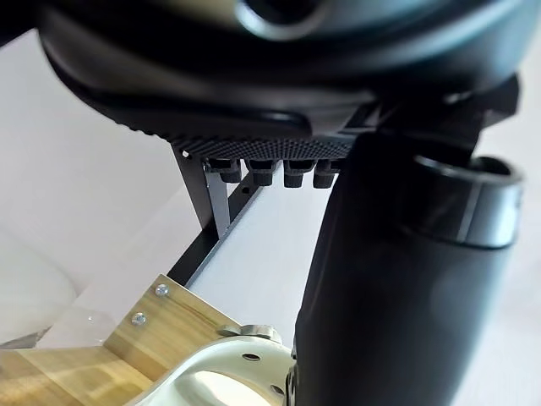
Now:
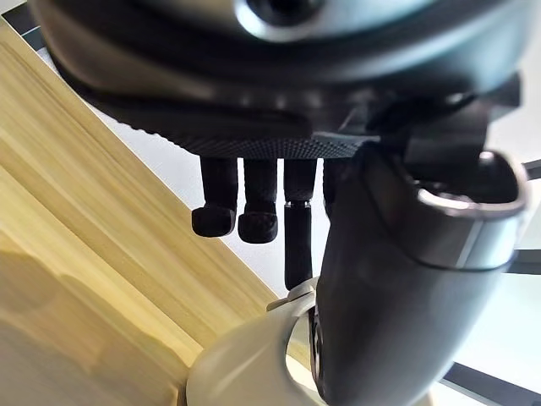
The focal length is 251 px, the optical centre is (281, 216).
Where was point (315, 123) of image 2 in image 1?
on the gripper
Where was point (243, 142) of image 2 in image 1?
on the gripper
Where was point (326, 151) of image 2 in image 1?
on the gripper
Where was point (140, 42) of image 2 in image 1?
on the gripper
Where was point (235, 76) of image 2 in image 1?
on the gripper
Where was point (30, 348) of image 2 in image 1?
out of view
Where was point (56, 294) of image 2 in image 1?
out of view
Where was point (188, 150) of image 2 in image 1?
on the gripper
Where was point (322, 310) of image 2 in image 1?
on the gripper
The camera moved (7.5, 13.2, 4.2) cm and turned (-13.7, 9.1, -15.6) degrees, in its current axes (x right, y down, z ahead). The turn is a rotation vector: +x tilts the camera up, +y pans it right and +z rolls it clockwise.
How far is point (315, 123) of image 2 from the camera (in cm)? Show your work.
Same point in image 1: it moves with the camera, so can't triangulate
Estimated depth ≈ 5.4 cm
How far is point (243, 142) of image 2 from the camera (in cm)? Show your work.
Same point in image 1: it moves with the camera, so can't triangulate
Estimated depth ≈ 6.9 cm
